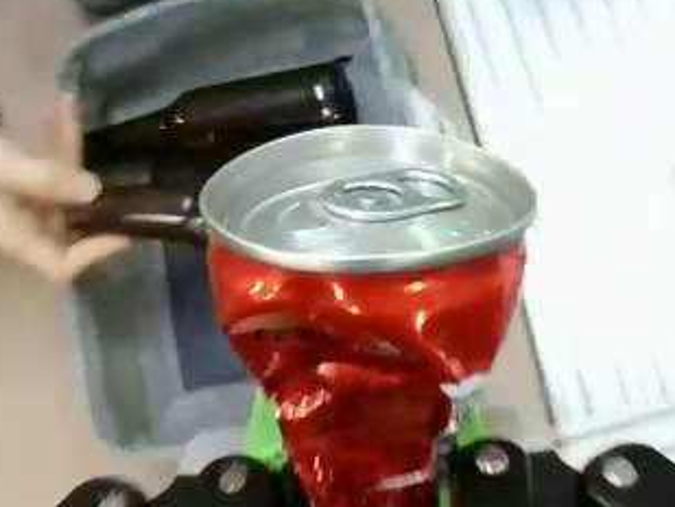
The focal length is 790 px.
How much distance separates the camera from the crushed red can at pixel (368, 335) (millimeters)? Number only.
114
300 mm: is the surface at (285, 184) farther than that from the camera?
No.
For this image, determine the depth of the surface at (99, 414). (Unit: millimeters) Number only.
456
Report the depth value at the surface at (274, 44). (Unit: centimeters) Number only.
54.7
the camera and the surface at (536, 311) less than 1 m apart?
Yes.
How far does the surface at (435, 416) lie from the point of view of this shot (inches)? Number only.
4.7
